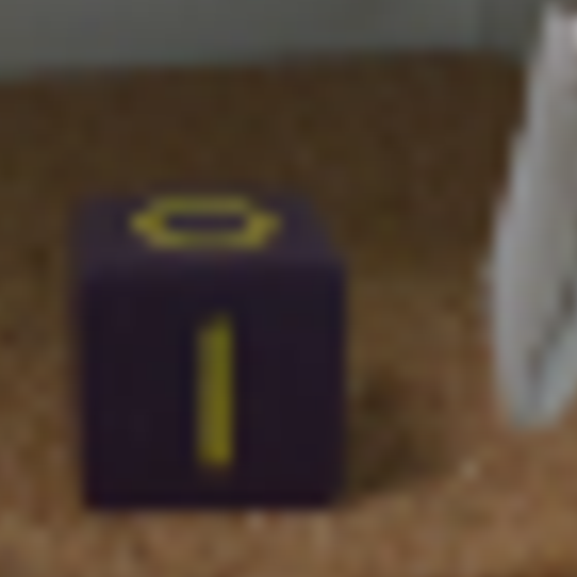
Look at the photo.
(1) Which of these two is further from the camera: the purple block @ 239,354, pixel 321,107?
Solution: pixel 321,107
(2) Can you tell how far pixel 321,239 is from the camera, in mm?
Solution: 213
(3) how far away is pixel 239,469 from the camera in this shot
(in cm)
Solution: 21.3
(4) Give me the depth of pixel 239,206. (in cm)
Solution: 22.5
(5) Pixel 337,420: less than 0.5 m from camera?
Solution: yes
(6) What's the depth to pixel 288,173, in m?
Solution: 0.366
